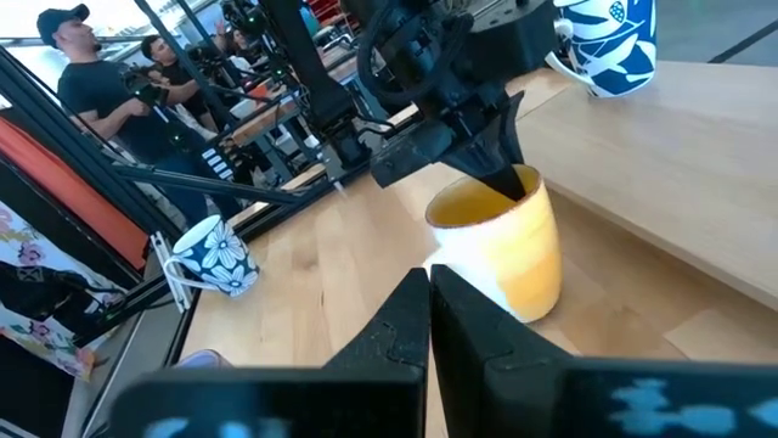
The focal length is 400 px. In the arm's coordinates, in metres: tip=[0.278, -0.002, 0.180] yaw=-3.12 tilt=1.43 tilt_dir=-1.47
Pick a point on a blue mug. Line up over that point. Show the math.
Blue mug: pixel (612, 37)
Going straight down, the gripper lands: below the image
Gap right in the image ≈ 0.194 m
Gap up in the image ≈ 0.334 m
Image right, in the arm's axes = (cos(yaw), sin(yaw)) = (cos(-3.12), sin(-3.12)) = (-1.000, -0.022)
Image up, in the arm's axes = (-sin(yaw), cos(yaw)) = (0.022, -1.000)
Move = gap right × image right + gap up × image up = 0.194 × (-1.000, -0.022) + 0.334 × (0.022, -1.000) = (-0.187, -0.338) m
Goal = tip + move = (0.278, -0.002) + (-0.187, -0.338) = (0.091, -0.340) m
Length of the move = √((-0.187)² + (-0.338)²) = 0.386 m
Lined up before the move (within 0.02 m)? 0.386 ≥ 0.02, so no
